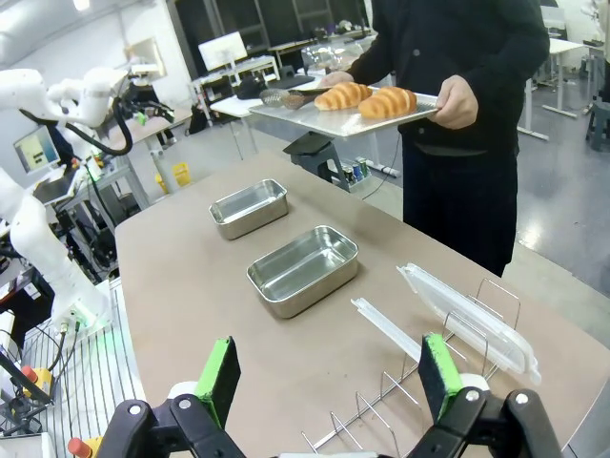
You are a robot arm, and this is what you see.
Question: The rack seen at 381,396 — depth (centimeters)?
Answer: 41.9 cm or so.

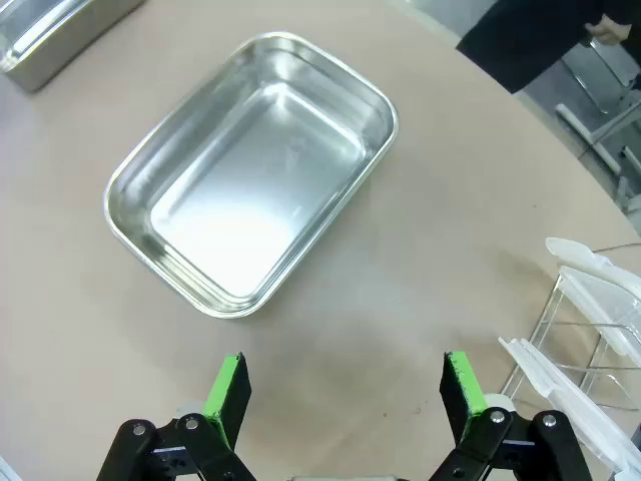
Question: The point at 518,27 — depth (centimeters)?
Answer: 65.4 cm or so.

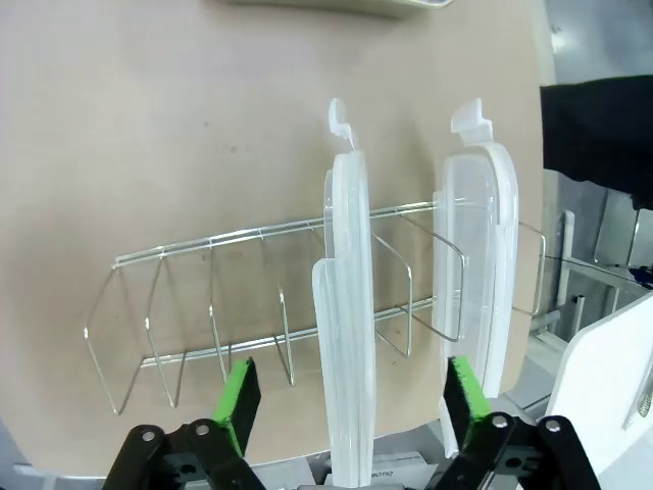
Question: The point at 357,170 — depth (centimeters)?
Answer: 13.8 cm or so.

